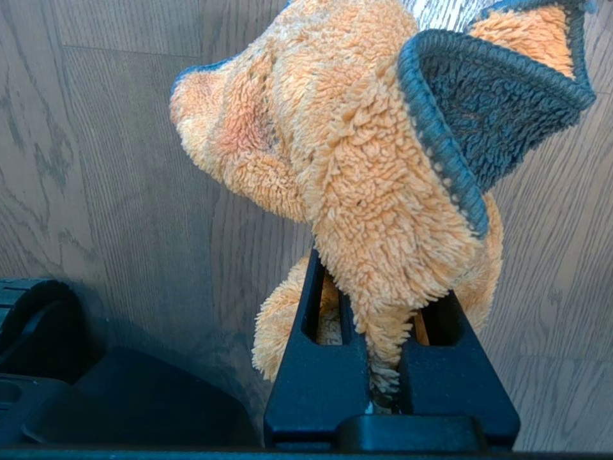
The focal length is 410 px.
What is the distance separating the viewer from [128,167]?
0.42 meters

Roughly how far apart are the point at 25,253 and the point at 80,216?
87mm

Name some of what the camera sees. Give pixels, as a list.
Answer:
- cloth (371, 159)

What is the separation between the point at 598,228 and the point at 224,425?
1.548 ft

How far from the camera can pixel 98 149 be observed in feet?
1.38

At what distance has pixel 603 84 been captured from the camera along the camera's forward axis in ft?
1.18

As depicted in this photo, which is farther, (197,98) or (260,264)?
(260,264)

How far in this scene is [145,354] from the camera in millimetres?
511

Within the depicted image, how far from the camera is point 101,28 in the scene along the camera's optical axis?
0.37 meters

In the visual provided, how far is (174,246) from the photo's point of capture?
456 millimetres

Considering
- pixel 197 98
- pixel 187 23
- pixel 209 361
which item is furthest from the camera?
pixel 209 361

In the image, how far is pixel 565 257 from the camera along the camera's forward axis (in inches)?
16.96

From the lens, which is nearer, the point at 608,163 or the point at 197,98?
the point at 197,98

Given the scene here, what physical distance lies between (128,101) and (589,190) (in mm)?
465

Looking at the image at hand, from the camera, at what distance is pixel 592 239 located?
0.42 m

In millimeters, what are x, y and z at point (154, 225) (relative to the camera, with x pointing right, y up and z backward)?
(-161, 5, -448)

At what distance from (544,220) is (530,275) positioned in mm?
67

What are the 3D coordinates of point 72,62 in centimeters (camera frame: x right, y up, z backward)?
(-21.3, 15.3, -38.7)
